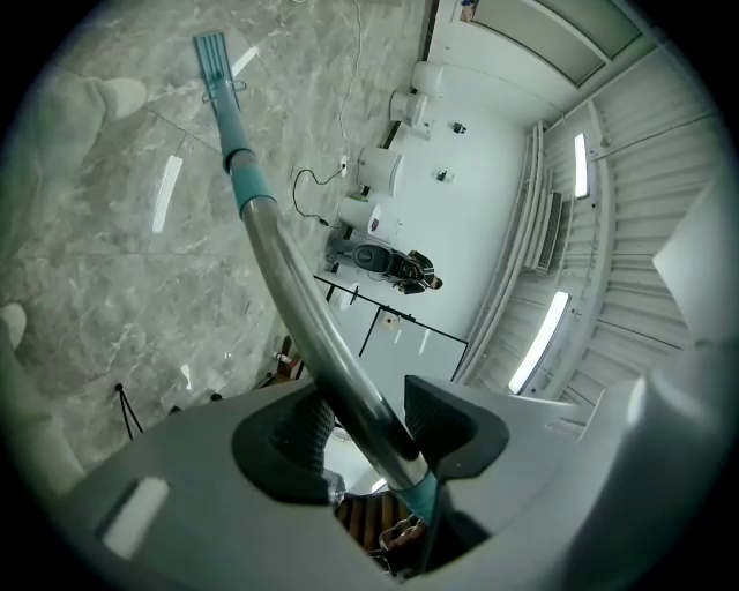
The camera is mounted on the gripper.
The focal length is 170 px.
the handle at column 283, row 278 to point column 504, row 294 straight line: 3.03 m
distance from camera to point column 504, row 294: 2.26 m
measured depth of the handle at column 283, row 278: 0.09 m
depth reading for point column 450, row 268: 2.62 m
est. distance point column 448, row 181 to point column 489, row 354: 2.86 m
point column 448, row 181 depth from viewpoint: 2.41 m
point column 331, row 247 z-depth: 2.19 m
